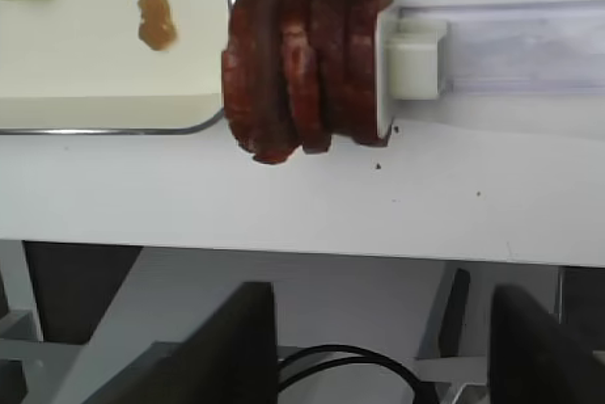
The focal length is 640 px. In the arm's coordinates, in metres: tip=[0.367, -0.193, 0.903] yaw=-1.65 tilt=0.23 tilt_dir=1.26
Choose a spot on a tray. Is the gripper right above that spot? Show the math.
Tray: pixel (62, 64)
Where the gripper would land: (460, 108)
Offset right in the picture: about -0.171 m
Offset up in the picture: about 0.010 m
Picture right, in the arm's axes = (cos(yaw), sin(yaw)) = (cos(-1.65), sin(-1.65)) = (-0.079, -0.997)
Picture up, in the arm's axes = (-sin(yaw), cos(yaw)) = (0.997, -0.079)
Move = offset right * picture right + offset up * picture up = -0.171 * (-0.079, -0.997) + 0.010 * (0.997, -0.079) = (0.023, 0.170) m
Target = tip + move = (0.367, -0.193) + (0.023, 0.170) = (0.390, -0.023) m
Length of the move = sqrt(0.023^2 + 0.170^2) = 0.172 m
Lined up (within 0.02 m)? 0.172 >= 0.02, so no
